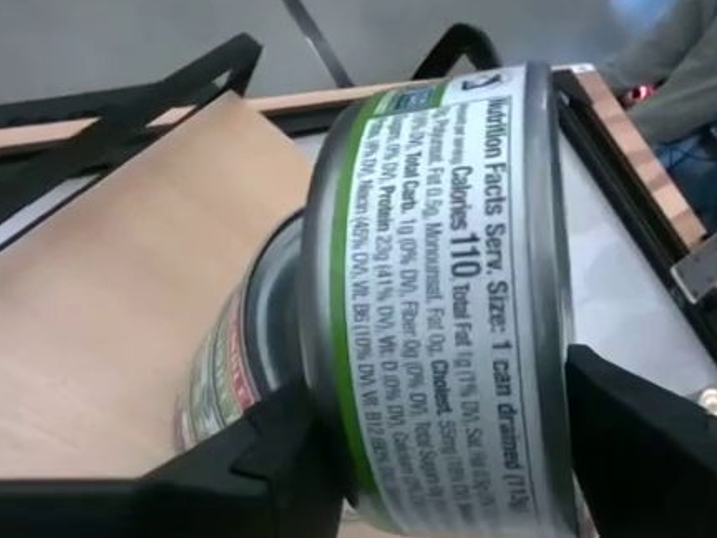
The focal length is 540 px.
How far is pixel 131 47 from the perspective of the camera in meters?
1.48

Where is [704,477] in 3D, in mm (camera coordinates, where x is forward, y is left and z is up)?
(56, -39, -24)

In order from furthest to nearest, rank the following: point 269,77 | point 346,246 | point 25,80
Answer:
point 269,77
point 25,80
point 346,246

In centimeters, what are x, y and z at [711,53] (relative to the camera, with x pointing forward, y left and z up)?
(133.7, -92.8, 56.7)

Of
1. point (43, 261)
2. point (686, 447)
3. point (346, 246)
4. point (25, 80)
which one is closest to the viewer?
point (686, 447)

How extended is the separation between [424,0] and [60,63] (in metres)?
1.47

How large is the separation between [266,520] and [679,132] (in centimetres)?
179.1

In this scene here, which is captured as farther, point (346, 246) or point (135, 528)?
point (346, 246)

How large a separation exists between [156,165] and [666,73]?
1.65 metres

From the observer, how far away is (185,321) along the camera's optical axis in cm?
21.5

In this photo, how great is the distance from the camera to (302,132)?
1.557ft

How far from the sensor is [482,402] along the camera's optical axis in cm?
7.4

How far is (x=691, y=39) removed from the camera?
4.528 feet

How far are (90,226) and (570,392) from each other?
0.19 meters

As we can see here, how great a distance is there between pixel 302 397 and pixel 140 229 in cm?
16.7

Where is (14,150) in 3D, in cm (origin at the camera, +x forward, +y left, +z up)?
(35.4, 21.4, 7.4)

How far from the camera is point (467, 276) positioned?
7.4 centimetres

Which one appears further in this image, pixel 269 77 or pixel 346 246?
pixel 269 77

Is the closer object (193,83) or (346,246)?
(346,246)

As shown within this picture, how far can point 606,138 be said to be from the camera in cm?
69.3

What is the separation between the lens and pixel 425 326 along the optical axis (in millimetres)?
75

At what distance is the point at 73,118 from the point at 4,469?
298mm

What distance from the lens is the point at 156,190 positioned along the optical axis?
23.4 cm
